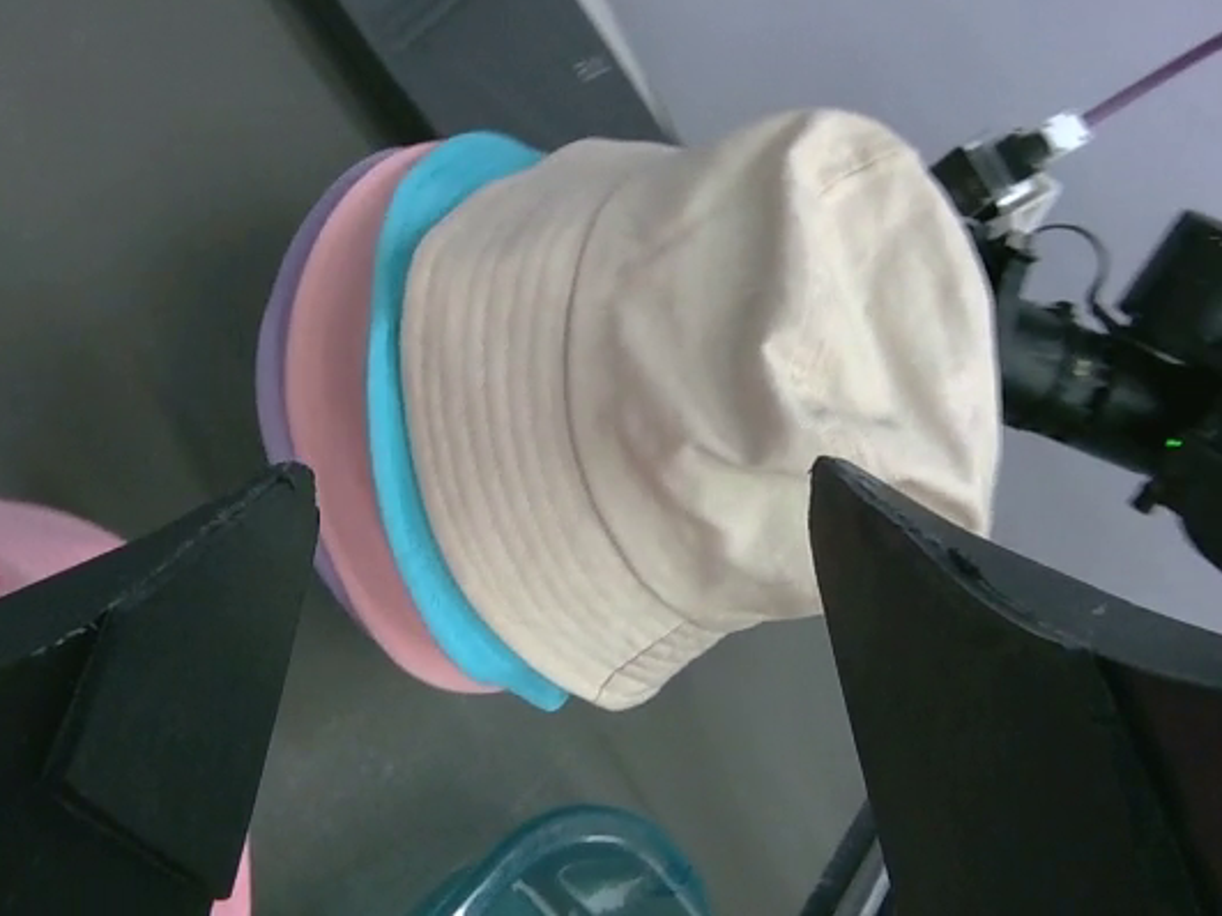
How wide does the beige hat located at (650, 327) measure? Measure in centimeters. 19.3 centimetres
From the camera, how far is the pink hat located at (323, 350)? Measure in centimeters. 29.7 centimetres
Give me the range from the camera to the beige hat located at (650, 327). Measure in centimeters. 25.8 centimetres
